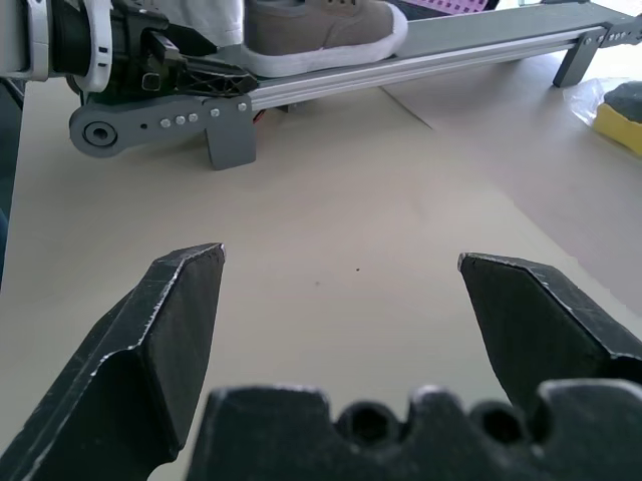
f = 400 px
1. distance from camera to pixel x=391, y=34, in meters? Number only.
0.366
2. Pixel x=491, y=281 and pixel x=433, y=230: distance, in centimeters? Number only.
22.4
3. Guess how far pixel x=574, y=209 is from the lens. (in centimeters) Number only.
33.3
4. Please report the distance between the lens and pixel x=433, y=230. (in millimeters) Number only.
307
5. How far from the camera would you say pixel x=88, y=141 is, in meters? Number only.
0.281
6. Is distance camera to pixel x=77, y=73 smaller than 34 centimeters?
Yes.
